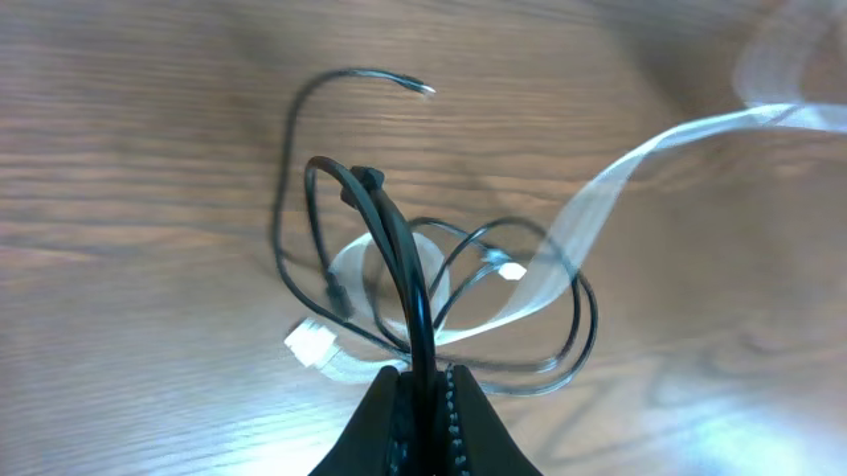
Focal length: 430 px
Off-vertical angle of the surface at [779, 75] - 90 degrees
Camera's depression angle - 67 degrees
